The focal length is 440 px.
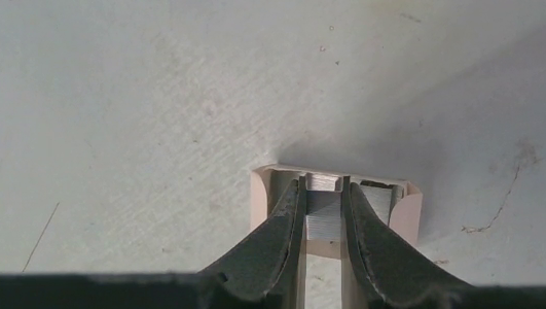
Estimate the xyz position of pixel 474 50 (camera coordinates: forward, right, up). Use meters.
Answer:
(0.145, 0.070, 0.036)

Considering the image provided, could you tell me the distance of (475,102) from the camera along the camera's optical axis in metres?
0.15

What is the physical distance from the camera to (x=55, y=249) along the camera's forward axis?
24.0cm

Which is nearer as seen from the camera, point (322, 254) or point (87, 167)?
point (322, 254)

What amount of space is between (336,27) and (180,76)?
69 mm

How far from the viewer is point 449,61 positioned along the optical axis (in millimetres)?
149

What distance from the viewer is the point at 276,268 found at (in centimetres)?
8.0

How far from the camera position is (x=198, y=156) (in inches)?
7.70

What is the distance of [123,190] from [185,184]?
33 millimetres

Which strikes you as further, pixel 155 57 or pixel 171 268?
pixel 171 268

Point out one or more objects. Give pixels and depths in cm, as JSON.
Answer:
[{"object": "grey staple block", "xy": [326, 213], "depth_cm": 16.9}, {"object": "open white box", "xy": [406, 210], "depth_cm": 15.6}]

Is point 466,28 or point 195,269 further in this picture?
point 195,269

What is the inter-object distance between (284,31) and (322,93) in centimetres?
2.8

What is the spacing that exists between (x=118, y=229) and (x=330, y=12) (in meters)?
0.14

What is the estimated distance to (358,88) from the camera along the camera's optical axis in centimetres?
16.3

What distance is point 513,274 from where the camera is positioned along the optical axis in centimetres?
15.9

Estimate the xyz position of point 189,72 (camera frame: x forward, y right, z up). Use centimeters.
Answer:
(18.7, -3.4, 3.4)

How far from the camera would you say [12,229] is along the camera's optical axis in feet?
0.81
